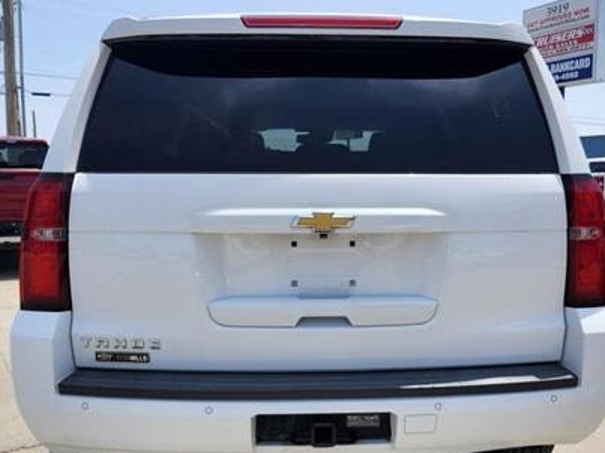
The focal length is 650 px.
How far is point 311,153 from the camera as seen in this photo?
2.35m

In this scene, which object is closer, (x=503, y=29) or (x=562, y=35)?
(x=503, y=29)

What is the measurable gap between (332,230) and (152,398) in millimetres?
821

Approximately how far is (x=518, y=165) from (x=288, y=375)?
1.15m

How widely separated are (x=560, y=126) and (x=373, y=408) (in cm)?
129

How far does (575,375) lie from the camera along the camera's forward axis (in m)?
2.24

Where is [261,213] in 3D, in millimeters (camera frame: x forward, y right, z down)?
(2221, -136, -43)

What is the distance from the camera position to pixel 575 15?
1762 centimetres

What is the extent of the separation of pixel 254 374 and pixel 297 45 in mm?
1232

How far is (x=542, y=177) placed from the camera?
237cm

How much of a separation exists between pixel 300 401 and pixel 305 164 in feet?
2.71

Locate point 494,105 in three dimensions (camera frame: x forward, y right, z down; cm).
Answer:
(247, 74, -46)

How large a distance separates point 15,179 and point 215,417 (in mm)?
8353

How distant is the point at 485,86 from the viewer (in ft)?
8.21

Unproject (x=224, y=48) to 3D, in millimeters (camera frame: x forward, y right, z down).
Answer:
(2487, -290, -666)

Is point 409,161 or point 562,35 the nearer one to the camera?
point 409,161

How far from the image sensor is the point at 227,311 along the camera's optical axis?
88.5 inches

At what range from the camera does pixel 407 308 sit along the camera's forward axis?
227 cm

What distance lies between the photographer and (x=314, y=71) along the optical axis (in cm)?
250

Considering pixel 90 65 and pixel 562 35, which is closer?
pixel 90 65

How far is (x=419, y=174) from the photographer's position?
2.30 m
